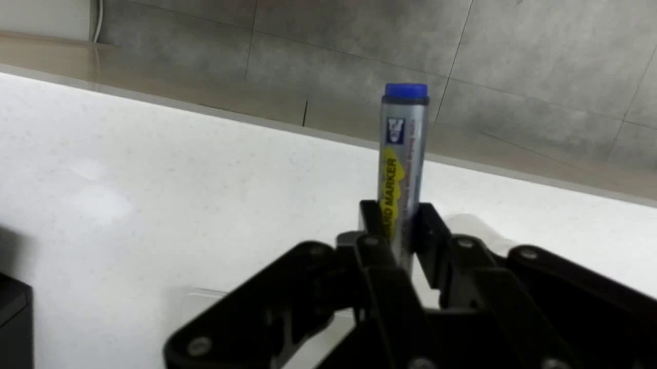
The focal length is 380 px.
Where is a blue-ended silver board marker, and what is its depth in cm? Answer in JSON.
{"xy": [404, 100], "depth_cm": 14.5}
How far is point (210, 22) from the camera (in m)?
1.082
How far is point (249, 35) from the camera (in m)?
1.098
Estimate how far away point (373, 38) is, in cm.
111.7
